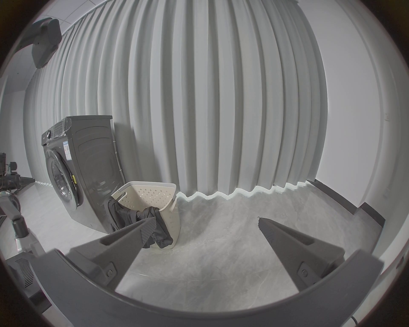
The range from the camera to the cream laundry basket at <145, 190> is 69.7 centimeters.
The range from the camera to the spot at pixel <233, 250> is 55.8 centimeters.
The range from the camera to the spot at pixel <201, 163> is 99.9 centimeters.
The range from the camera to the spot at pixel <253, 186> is 109.2 centimeters.
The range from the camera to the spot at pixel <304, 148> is 96.3 centimeters.
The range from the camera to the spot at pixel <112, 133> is 70.8 centimeters.
